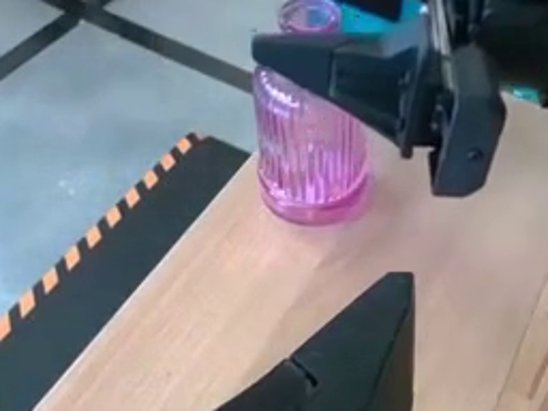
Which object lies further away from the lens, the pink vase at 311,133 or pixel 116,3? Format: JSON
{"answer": "pixel 116,3"}
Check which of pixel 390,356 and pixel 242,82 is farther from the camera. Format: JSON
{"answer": "pixel 242,82"}
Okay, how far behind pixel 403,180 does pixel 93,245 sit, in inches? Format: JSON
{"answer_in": 48.4}
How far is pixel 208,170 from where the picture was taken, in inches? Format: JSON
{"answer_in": 69.9}
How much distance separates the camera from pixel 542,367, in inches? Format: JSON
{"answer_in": 19.5}
